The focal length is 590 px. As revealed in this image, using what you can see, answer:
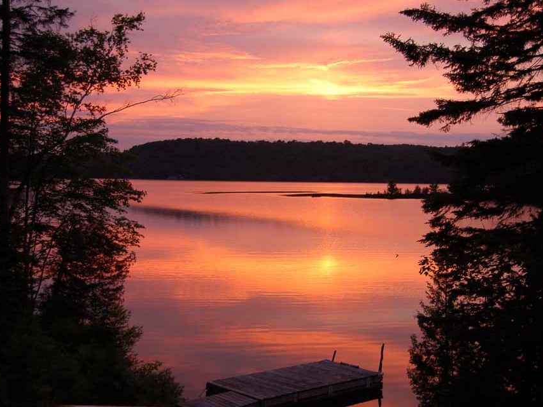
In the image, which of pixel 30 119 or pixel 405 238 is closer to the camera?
pixel 30 119

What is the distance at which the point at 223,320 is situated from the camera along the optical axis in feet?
104

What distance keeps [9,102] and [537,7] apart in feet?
51.8

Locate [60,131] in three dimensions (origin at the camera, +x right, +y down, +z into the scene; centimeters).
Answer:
(-696, -236, 1954)

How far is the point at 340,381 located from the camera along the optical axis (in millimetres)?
19245

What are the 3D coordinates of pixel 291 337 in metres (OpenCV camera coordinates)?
(0.97, 6.59, 28.84)

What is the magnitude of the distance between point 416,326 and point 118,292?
15663 mm

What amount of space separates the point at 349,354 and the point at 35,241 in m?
14.1

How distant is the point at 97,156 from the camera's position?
20410 millimetres

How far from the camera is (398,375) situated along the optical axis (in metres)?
23.6

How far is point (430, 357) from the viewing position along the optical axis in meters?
19.2

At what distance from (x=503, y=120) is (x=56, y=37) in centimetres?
1383

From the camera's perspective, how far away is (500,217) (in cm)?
1425

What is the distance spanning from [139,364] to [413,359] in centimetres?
1067

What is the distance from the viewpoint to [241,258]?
53.0 m

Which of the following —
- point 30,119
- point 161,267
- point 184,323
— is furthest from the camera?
point 161,267

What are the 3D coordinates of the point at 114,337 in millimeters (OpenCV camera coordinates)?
(-5285, 4509, 19892)

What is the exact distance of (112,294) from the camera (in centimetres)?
2107

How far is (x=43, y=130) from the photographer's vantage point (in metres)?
19.6

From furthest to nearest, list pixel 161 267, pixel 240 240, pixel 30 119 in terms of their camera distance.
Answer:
pixel 240 240 > pixel 161 267 > pixel 30 119

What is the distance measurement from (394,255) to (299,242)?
13.3 m

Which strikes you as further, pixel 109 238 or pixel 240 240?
pixel 240 240

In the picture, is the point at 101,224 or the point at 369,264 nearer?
the point at 101,224
